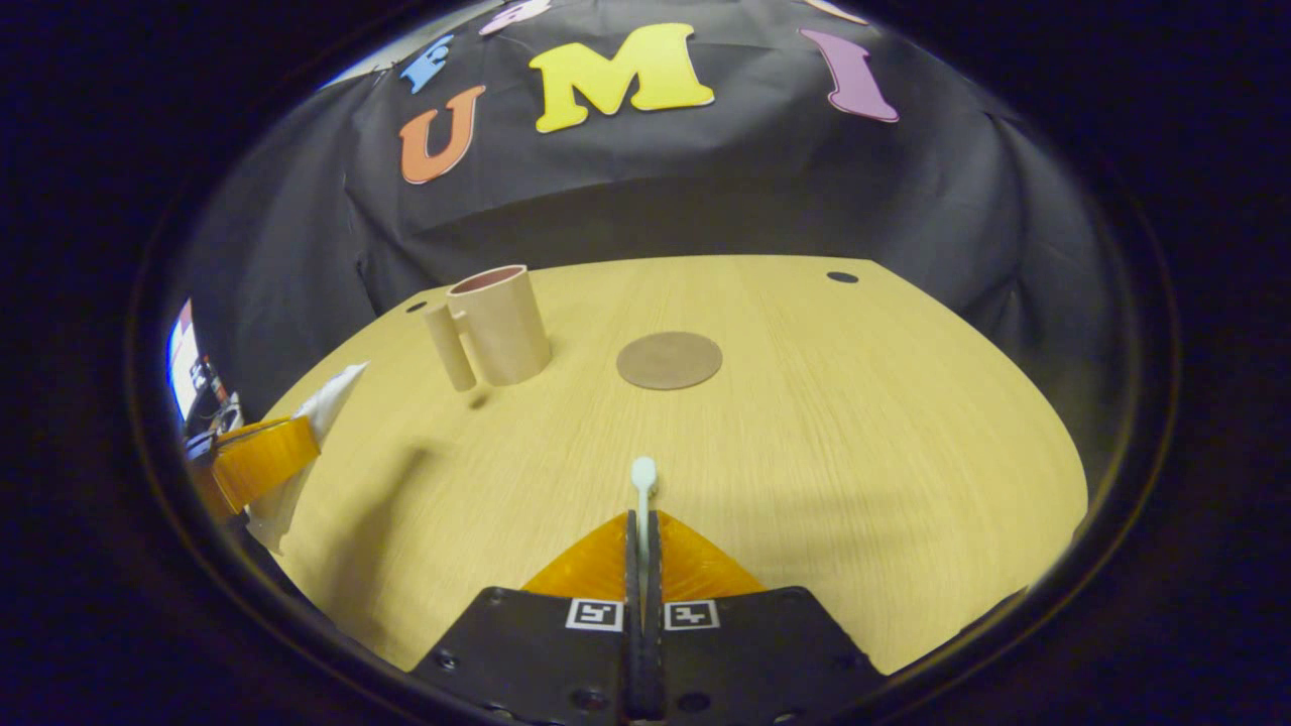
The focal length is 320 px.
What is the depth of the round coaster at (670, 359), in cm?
26.8
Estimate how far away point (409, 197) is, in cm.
52.4
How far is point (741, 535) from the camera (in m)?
0.132
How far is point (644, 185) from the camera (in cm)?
48.1
